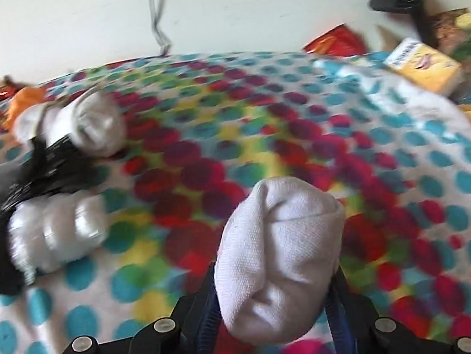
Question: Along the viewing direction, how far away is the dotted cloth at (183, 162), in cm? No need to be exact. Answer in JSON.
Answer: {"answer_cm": 22}

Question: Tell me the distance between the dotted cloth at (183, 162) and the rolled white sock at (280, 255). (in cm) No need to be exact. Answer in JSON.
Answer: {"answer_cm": 15}

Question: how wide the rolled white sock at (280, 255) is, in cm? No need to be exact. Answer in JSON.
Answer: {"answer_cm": 4}

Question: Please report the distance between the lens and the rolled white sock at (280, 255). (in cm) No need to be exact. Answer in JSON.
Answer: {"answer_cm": 9}

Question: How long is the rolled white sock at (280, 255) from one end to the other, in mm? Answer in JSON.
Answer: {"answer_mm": 57}

